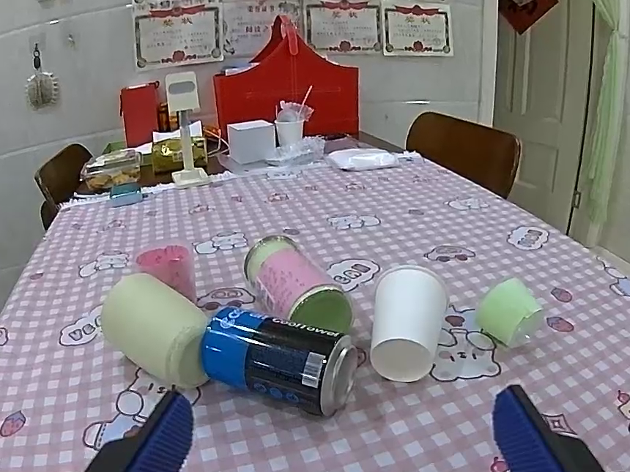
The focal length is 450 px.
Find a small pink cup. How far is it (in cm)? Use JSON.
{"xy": [172, 262], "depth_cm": 43.9}
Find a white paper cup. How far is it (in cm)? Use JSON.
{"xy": [412, 295], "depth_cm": 39.4}
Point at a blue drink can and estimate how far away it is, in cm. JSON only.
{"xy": [298, 364], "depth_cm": 32.2}
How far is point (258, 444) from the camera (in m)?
0.321
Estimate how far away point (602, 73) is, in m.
1.924
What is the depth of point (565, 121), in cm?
218.1
